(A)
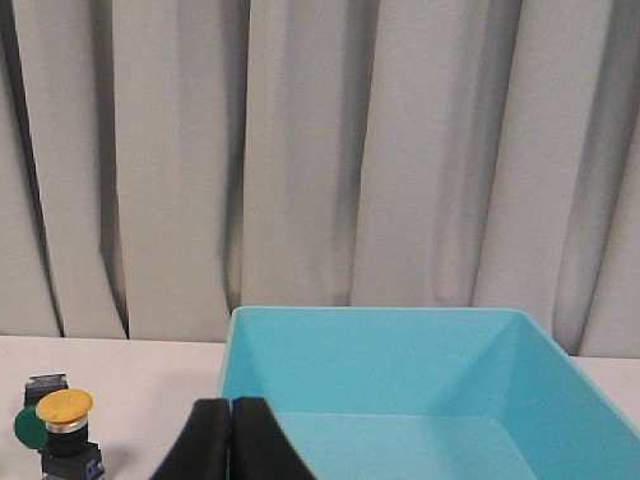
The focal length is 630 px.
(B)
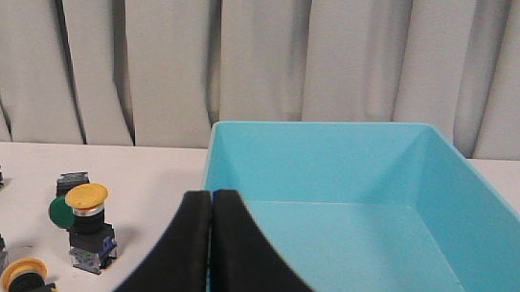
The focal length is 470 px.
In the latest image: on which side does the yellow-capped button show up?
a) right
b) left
b)
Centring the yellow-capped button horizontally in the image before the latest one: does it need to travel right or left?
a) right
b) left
a)
